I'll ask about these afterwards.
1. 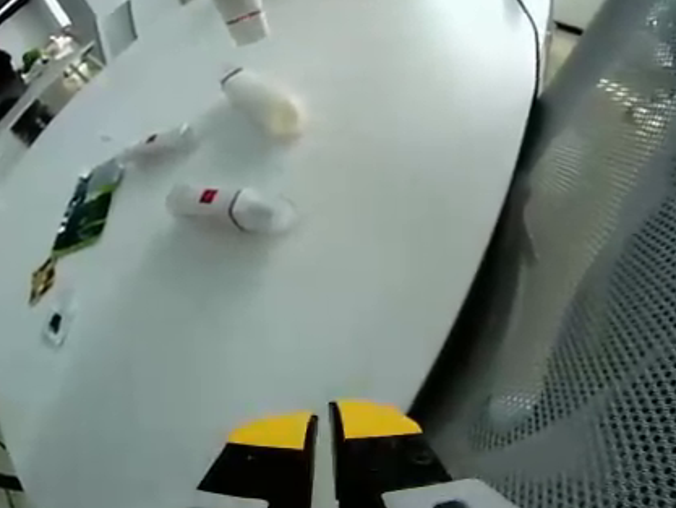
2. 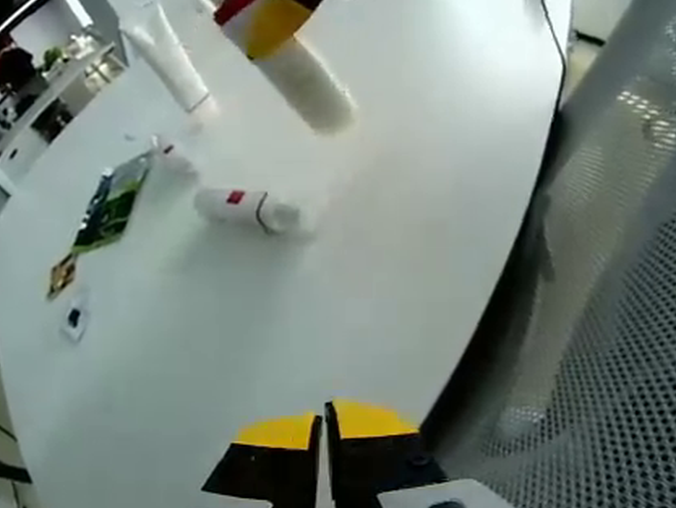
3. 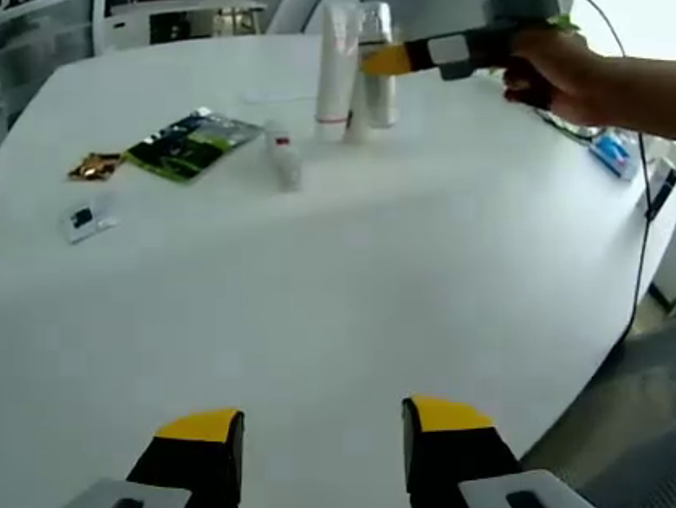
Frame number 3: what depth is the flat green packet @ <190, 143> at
approximately 381 mm
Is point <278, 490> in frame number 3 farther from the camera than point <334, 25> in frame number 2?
nope
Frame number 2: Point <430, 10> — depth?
approximately 452 mm
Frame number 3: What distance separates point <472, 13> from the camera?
approximately 2116 mm
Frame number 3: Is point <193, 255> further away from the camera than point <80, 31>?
nope
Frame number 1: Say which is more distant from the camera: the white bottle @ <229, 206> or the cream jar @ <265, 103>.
the cream jar
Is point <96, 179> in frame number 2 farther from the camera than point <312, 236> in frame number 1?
yep
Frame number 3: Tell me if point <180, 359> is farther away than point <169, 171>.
nope
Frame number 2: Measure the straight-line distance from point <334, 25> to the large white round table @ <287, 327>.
approximately 510 mm
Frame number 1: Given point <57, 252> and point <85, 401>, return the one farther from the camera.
point <57, 252>
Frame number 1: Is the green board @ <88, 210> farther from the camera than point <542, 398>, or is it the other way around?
the green board @ <88, 210>
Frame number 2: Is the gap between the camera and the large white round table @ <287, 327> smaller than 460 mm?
yep
